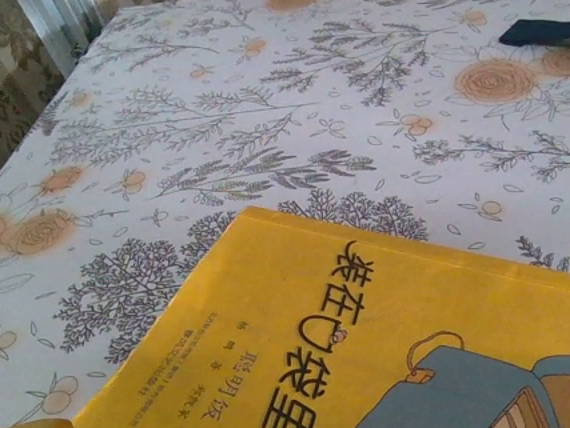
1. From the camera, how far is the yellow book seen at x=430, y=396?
0.145 metres
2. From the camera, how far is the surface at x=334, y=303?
0.176 metres
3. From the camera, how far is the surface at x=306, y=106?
0.289 metres
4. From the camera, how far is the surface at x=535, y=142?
0.229 metres
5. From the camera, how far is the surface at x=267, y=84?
0.313 metres
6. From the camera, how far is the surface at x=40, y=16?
0.451 metres
